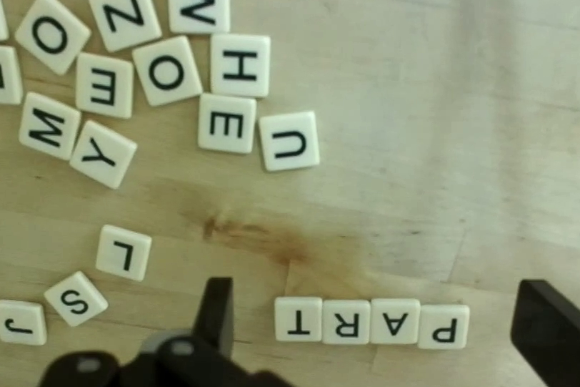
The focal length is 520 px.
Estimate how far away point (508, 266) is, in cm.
19.6
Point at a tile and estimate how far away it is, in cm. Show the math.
Location: (54, 35)
Endpoints: (34, 55), (70, 11)
Apparent size = √((70 - 34)² + (55 - 11)²) = 57 px
True size ≈ 1.9 cm
Depth = focal length × true size / apparent size = 520 × 1.9 / 57 = 17.3 cm
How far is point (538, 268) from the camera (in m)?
0.20
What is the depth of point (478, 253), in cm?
19.4
